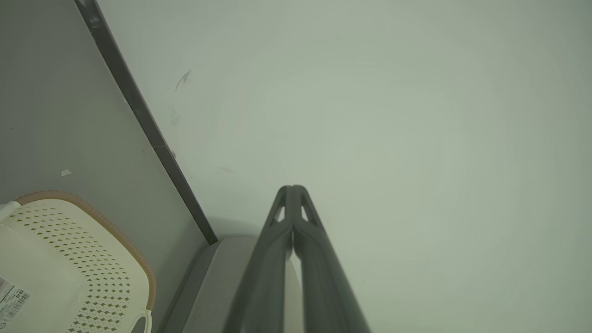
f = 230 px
The distance between the lens and the basket at column 69, row 258 is 36 centimeters.
In this photo, of point column 447, row 43 and point column 161, row 115, the one closer to the camera is point column 447, row 43.
Point column 205, row 12 sits 43 centimeters from the camera.
The camera is separated from point column 334, row 104 by 51 centimeters.
Point column 486, row 68 is at a depth of 43 centimeters.
The distance from the camera to point column 391, row 46 is 43 centimeters.
The camera's distance to point column 67, row 177 comes out to 39 centimeters.
